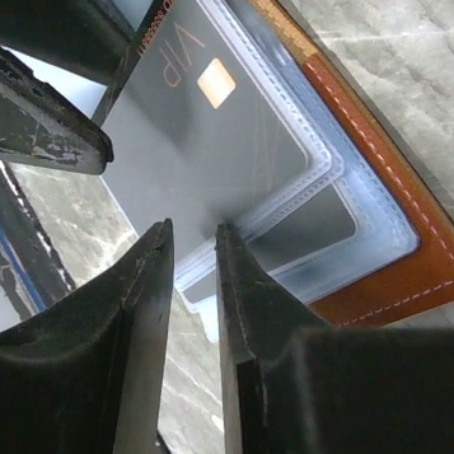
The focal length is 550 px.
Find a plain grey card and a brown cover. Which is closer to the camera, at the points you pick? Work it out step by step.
Plain grey card: at (210, 154), depth: about 14.4 cm
Brown cover: at (435, 276), depth: about 11.4 cm
Depths: 11.4 < 14.4
Closer to the camera: brown cover
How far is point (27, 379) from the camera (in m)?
0.04
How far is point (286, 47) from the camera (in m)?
0.12
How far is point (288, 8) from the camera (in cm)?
11.9
